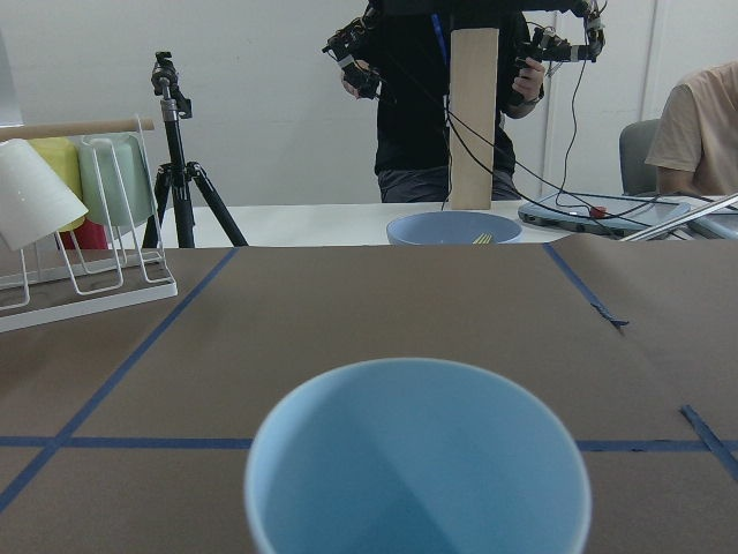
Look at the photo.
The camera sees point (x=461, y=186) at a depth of 125 cm.
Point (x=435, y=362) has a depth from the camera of 20 cm.
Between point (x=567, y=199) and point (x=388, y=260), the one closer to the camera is point (x=388, y=260).
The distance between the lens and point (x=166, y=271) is 60 cm.
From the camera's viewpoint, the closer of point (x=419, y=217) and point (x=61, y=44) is point (x=419, y=217).
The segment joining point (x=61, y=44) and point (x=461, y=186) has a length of 202 cm.
